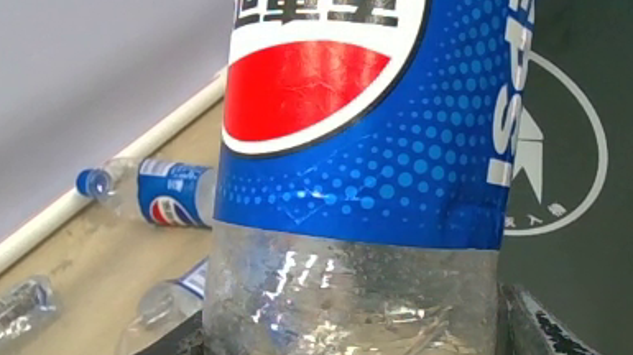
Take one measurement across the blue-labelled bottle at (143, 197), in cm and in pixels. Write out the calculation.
True size ≈ 6.0 cm
Endpoints: (142, 219), (147, 160)
Size in pixels = √((147 − 142)² + (219 − 160)²) = 59 px
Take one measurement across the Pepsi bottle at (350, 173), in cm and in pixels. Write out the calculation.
True size ≈ 5.0 cm
Endpoints: (220, 158), (507, 191)
Size in pixels = √((507 − 220)² + (191 − 158)²) = 289 px
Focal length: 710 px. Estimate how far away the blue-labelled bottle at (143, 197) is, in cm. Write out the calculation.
Depth = focal length × true size / size in pixels = 710 × 6.0 / 59 = 72.2 cm
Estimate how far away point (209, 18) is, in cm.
94.8
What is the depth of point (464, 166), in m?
0.116
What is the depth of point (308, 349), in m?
0.109
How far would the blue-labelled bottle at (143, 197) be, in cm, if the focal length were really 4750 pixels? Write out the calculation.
Depth = focal length × true size / size in pixels = 4750 × 6.0 / 59 = 483.1 cm
